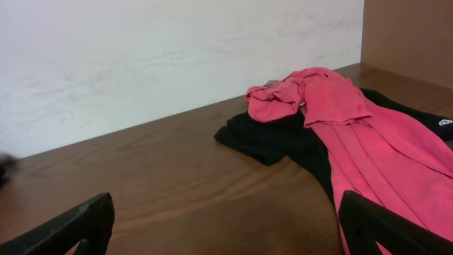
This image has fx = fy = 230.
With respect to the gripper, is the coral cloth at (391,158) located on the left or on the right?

right

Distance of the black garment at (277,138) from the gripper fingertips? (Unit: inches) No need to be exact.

approx. 13 in

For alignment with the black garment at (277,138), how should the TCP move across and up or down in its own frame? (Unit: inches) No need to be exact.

4 in right, 4 in down

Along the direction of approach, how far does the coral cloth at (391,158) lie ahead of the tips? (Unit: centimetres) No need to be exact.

approx. 19 cm

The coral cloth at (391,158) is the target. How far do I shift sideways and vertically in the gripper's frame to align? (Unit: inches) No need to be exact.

9 in right, 4 in down

